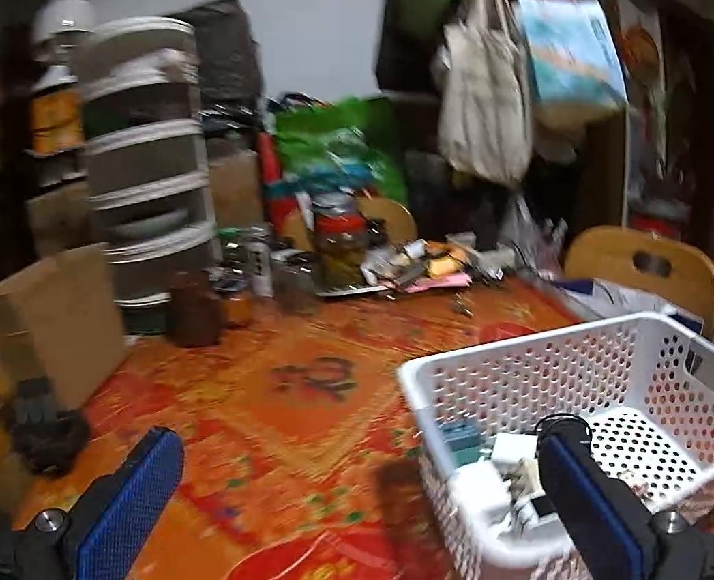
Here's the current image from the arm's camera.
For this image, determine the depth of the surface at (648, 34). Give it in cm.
168.8 cm, roughly.

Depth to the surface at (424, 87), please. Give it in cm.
Looks like 114.6 cm.

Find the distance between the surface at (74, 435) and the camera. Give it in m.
It's roughly 0.444 m from the lens.

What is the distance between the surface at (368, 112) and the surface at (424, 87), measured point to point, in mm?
I get 283 mm.

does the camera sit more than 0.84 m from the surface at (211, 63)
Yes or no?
yes

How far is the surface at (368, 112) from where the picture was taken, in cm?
137.8 cm.

